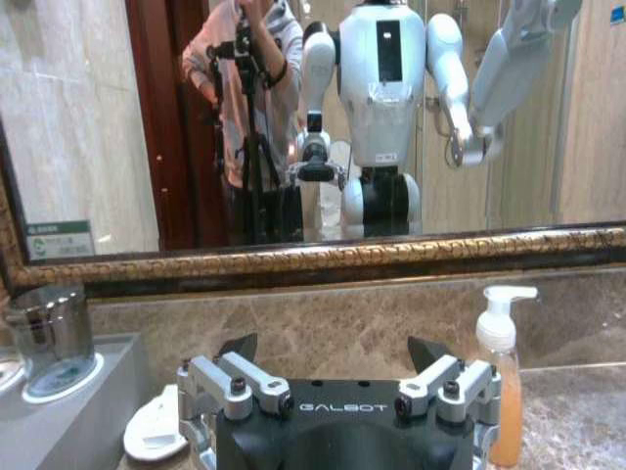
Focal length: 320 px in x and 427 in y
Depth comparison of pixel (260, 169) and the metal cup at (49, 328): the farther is pixel (260, 169).
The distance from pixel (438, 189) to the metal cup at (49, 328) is 223.2cm.
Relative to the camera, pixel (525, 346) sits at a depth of 39.2cm.
